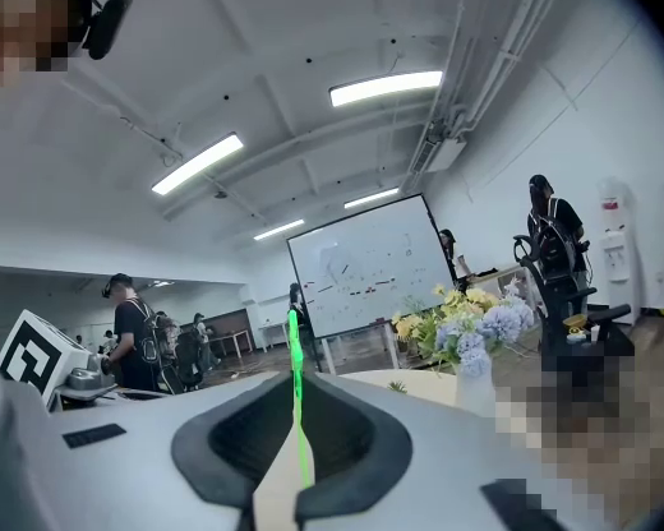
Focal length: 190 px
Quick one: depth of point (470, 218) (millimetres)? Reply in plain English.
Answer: In camera coordinates, point (470, 218) has a depth of 3444 millimetres.
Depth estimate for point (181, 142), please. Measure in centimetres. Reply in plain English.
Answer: Point (181, 142) sits 185.2 centimetres from the camera.
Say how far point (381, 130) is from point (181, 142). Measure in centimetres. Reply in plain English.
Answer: As the crow flies, point (381, 130) to point (181, 142) is 288.2 centimetres.
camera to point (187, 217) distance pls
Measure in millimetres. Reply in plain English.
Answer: The distance from the camera to point (187, 217) is 3106 millimetres.
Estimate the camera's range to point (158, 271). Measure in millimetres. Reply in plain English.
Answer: Seen from the camera, point (158, 271) lies at a depth of 2476 millimetres.
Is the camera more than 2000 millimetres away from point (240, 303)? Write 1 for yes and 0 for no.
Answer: 1
